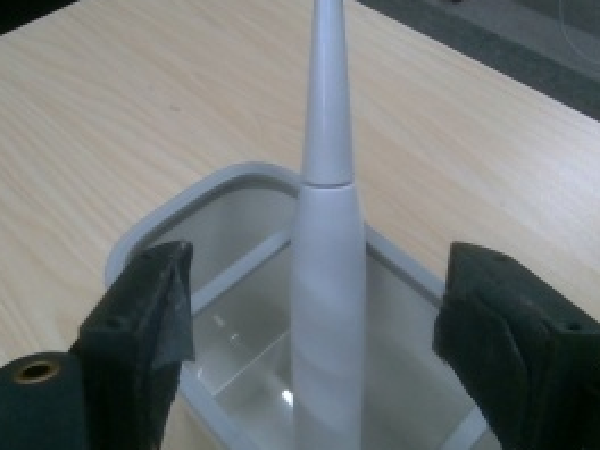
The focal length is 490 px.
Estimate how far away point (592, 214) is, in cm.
30.3
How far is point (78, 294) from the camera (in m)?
0.278
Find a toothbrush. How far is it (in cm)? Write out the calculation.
Position in the image: (328, 282)
Endpoints: (292, 242), (364, 242)
Span in the image = 364 - 292 = 72 px
True span: about 2.2 cm
Depth = focal length * true span / span in the image = 490 * 2.2 / 72 = 15.0 cm
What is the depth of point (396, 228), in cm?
30.1
